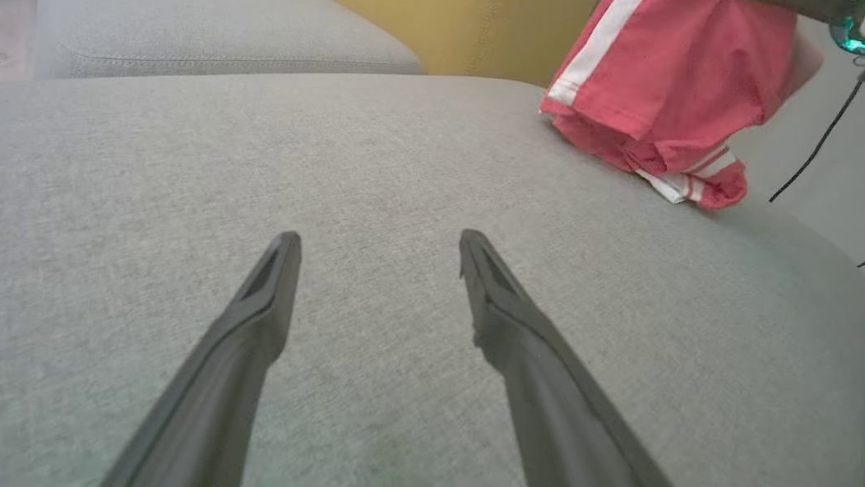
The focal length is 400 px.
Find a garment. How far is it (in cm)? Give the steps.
Position in the image: (673, 62)
Edge pixels: (593, 13), (775, 111)
Size in pixels = √((775 − 593)² + (111 − 13)²) = 207 px
Real size ≈ 15.6 cm
Depth = focal length × real size ÷ size in pixels = 400 × 15.6 ÷ 207 = 30.1 cm
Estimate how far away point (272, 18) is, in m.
0.60
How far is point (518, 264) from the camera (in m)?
0.20
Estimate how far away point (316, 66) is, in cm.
57.5
